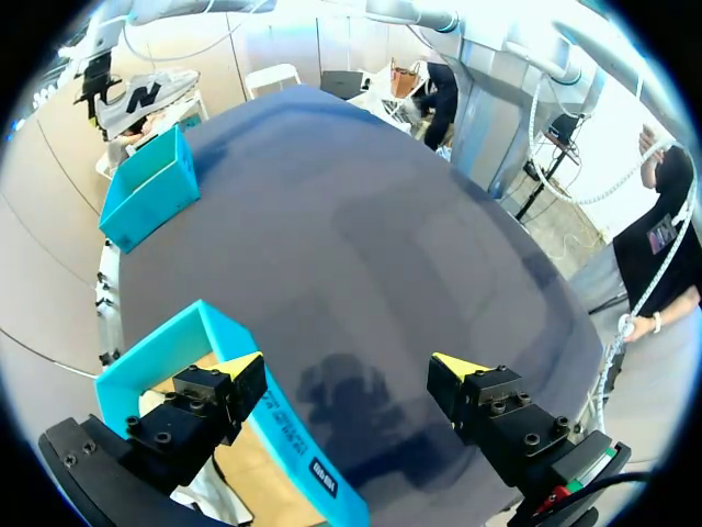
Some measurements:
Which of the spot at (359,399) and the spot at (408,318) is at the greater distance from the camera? the spot at (408,318)
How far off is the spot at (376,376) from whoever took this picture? ~12.9 in
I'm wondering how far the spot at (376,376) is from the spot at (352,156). ~20.9 in
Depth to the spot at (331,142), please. ~24.1 in
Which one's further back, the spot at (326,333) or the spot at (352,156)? the spot at (352,156)
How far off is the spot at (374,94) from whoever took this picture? ~46.6 in
